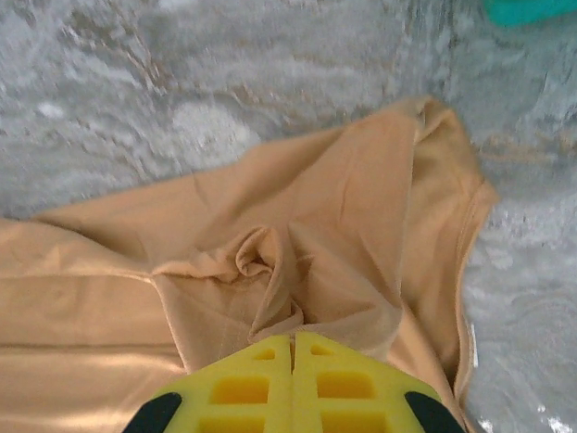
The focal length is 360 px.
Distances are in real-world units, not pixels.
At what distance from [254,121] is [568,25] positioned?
0.209m

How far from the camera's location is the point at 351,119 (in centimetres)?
25.4

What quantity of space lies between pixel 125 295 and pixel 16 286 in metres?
0.123

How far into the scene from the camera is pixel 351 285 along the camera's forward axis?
223 mm

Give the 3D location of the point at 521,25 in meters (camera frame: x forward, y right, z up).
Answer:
(0.226, 0.147, 0.120)

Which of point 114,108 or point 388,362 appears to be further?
point 114,108

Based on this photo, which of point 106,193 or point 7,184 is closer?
point 106,193

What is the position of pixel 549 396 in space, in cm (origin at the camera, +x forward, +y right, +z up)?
(21.0, 15.3, -10.5)

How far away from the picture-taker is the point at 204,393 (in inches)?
2.58

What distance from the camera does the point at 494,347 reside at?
0.721ft

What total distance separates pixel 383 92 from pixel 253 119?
97mm

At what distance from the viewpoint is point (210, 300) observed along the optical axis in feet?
0.880

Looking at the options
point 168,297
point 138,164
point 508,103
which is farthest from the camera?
point 138,164

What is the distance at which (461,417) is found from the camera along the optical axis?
21.2cm

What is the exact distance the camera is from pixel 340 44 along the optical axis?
0.259 meters

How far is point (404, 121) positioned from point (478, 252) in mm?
94

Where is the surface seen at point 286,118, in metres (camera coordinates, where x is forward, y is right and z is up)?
(0.268, -0.001, 0.073)

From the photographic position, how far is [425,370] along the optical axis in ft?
0.722

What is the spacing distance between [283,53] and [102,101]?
170mm

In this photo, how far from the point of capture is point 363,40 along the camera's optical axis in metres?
0.255

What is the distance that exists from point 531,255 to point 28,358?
0.408 metres

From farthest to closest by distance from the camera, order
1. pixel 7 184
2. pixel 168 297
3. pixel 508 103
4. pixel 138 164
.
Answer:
pixel 7 184
pixel 138 164
pixel 168 297
pixel 508 103
